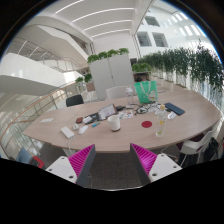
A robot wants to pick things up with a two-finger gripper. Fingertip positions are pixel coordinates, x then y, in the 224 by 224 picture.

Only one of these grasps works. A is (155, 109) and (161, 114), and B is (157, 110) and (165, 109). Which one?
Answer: B

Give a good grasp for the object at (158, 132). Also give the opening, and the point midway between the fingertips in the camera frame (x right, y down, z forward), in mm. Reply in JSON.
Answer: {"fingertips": [[156, 110], [168, 110]], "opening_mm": 76, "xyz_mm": [297, -5, 457]}

